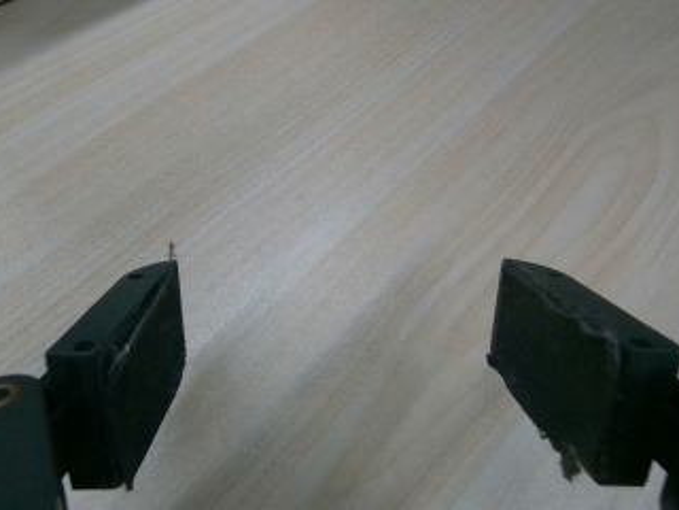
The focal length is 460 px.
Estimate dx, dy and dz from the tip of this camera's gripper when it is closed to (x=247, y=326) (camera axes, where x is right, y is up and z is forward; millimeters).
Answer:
(-26, -12, 10)

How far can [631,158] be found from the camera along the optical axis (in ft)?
0.559

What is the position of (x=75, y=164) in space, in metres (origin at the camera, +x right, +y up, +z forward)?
(-0.083, 0.028, 0.138)

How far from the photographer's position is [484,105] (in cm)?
17.3

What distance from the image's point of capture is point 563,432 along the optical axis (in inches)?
3.08

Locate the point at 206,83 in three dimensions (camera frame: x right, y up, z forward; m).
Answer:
(-0.047, 0.060, 0.159)

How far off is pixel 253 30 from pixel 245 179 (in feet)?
0.226

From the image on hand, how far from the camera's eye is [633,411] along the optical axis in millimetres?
68

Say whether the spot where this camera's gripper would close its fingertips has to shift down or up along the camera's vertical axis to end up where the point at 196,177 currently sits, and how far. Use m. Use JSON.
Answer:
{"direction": "up", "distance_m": 0.032}

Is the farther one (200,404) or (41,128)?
(41,128)

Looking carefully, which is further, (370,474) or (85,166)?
(85,166)

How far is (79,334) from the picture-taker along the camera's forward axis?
6.5cm

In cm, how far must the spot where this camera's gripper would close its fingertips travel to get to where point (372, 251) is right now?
2.8

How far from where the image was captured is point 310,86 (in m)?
0.165

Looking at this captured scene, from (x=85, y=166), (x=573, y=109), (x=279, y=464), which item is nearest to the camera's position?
(x=279, y=464)

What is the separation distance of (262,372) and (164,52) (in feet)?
0.400

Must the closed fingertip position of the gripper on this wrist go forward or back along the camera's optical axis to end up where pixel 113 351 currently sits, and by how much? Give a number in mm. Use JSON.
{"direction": "back", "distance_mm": 50}

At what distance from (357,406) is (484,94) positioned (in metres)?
0.123

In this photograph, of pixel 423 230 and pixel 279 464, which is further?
pixel 423 230

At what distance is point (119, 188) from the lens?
136mm

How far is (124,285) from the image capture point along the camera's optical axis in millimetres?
80

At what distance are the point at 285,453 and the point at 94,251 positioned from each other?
0.077 metres

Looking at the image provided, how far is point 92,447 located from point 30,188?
0.102 m

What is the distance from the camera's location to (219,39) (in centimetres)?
17.0

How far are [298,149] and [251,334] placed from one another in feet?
0.210

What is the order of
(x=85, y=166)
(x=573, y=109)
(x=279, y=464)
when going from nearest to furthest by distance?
(x=279, y=464), (x=85, y=166), (x=573, y=109)

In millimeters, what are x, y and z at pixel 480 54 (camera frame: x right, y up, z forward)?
(55, 79, 185)
